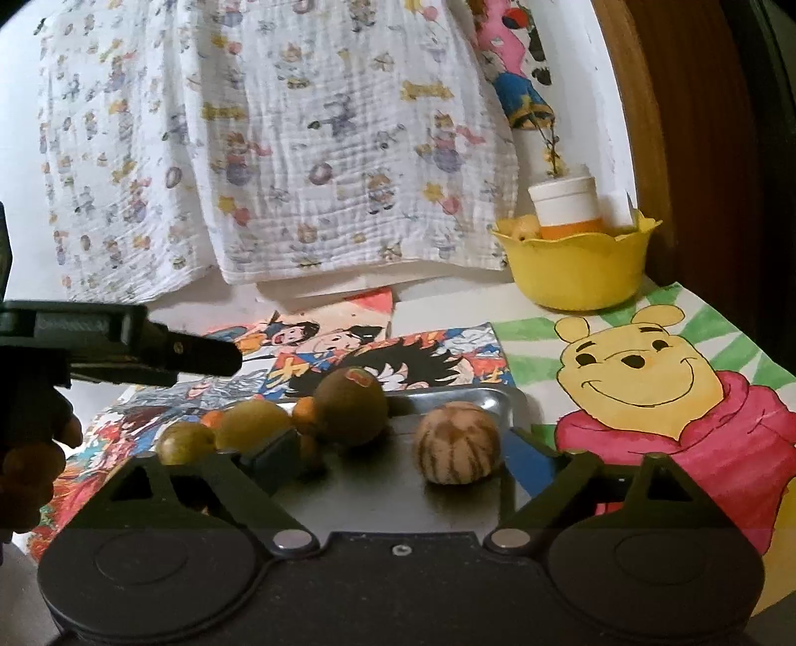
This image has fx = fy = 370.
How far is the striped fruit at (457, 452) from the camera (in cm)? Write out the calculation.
True size: about 4.8 cm
Opposite edges: (457, 401), (457, 485)
Size in the image = 485 - 401 = 84 px
Depth = focal length * true size / size in the image = 370 * 4.8 / 84 = 21.1 cm
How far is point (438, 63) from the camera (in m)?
0.40
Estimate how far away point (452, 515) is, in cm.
19.0
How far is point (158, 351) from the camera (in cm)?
12.7
